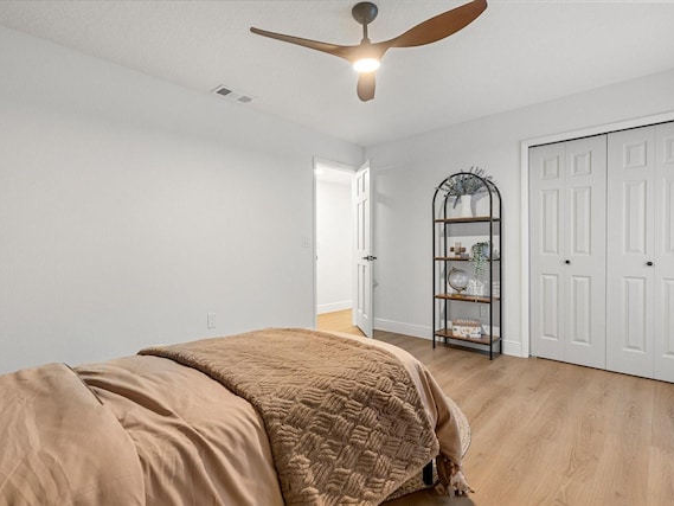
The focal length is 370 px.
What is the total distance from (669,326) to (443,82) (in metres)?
2.60

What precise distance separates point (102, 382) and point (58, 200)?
1.85 m

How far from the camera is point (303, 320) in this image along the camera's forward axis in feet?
13.3

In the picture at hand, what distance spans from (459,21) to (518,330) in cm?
287

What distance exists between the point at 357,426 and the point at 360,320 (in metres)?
3.40

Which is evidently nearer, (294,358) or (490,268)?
(294,358)

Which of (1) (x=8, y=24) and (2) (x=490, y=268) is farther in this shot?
(2) (x=490, y=268)

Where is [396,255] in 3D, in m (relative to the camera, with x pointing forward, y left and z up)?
(4.56, -0.73, -0.03)

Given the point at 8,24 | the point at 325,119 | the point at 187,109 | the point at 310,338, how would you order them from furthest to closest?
the point at 325,119 > the point at 187,109 > the point at 8,24 > the point at 310,338

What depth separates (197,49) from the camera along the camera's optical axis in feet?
8.34

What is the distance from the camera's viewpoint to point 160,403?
3.54ft

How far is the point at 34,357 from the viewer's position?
2.42 m

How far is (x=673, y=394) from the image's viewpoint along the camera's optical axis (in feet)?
8.73

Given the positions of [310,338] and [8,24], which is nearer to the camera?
[310,338]

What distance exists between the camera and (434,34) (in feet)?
6.33

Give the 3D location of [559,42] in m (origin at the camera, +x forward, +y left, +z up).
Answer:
(2.43, -1.46, 1.38)

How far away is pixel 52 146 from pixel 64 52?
65 centimetres

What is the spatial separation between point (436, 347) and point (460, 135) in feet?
7.44

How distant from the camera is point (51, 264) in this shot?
97.5 inches

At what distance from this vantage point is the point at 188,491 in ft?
2.96

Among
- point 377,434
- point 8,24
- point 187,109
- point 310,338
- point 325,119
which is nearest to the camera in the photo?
point 377,434

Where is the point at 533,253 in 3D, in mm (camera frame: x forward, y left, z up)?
(3540, -1874, 0)

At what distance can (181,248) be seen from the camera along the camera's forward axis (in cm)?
313
